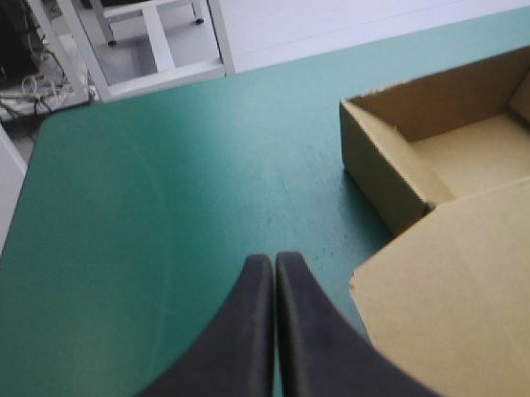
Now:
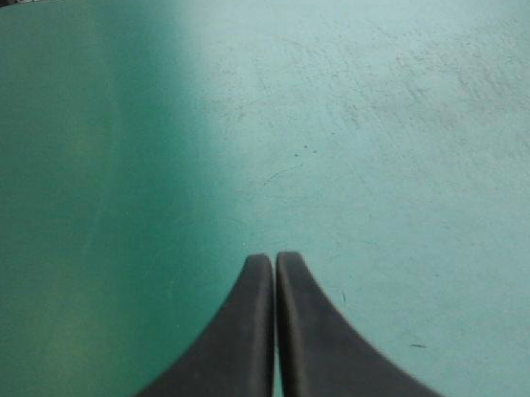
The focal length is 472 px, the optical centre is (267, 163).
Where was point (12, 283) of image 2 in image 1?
[102, 381]
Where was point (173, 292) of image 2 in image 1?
hidden
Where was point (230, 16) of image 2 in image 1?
[252, 120]
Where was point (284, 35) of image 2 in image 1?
[300, 138]
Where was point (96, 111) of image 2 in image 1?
[149, 218]
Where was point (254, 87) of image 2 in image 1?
[278, 191]
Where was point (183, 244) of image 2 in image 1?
hidden
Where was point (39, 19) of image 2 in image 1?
[92, 127]
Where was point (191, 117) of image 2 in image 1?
[228, 222]
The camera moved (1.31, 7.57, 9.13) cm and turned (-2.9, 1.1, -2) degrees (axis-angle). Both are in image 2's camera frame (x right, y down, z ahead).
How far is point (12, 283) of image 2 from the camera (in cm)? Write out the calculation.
Same point in image 1: (102, 381)
Lens distortion: small
With the camera's turn undone = (102, 381) rotated by (2.9, -1.1, 2) degrees = (88, 348)
Shift in x = 88 - 12 = 76 px
Pixels from centre = 88 - 267 = -179 px
Depth = (focal length * move right - pixels from centre * move ahead) / shift = (472 * 1.31 - (-179) * 9.13) / 76 = (618.32 - (-1634.27)) / 76 = 2252.59 / 76 = 29.6 cm
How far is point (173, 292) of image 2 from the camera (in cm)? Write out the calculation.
Same point in image 1: hidden, so can't triangulate
Depth by eye: about 28.4 cm
